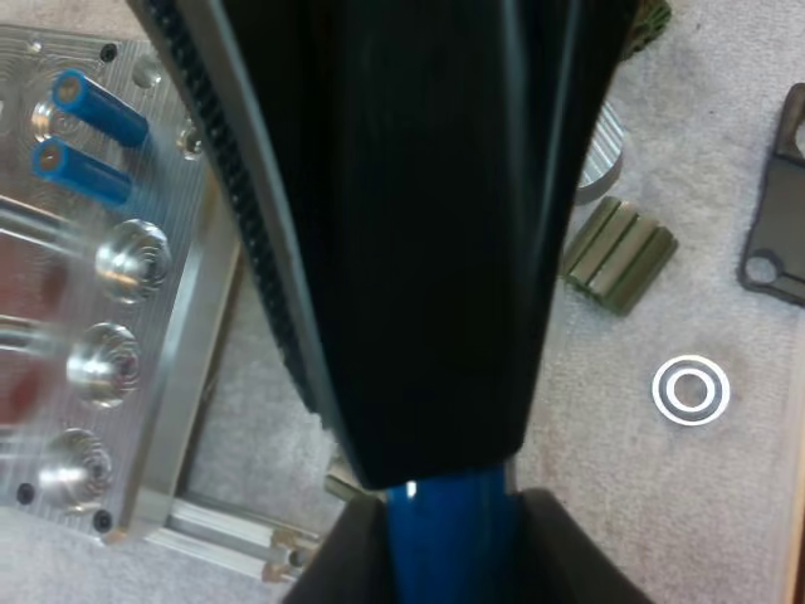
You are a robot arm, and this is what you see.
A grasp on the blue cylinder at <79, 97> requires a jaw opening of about 0.017 meters.
